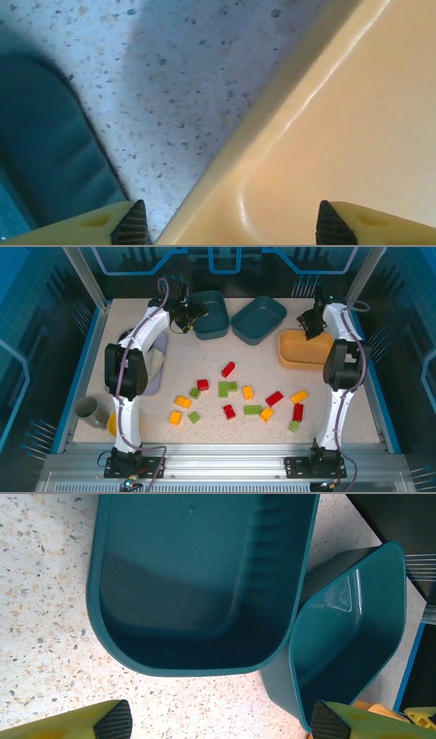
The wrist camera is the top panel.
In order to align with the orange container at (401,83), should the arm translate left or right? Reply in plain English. To grasp the orange container at (401,83), the jaws have to slide right.
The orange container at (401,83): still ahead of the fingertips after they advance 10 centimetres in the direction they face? no
